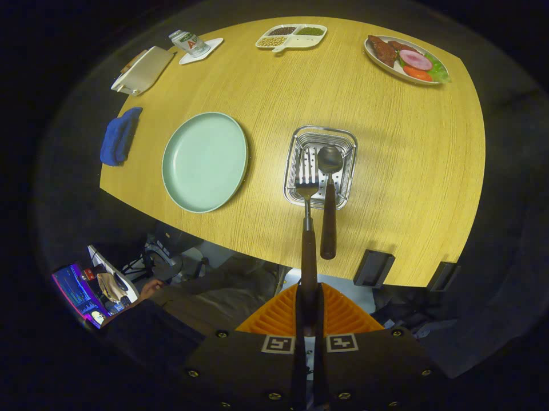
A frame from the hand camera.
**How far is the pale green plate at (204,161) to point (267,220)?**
184mm

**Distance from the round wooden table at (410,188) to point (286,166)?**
220mm

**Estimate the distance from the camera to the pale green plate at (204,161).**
350mm

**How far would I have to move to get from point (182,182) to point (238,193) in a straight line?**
139mm

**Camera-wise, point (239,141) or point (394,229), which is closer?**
point (394,229)

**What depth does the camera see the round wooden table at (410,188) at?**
259mm

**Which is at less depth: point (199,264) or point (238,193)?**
point (238,193)

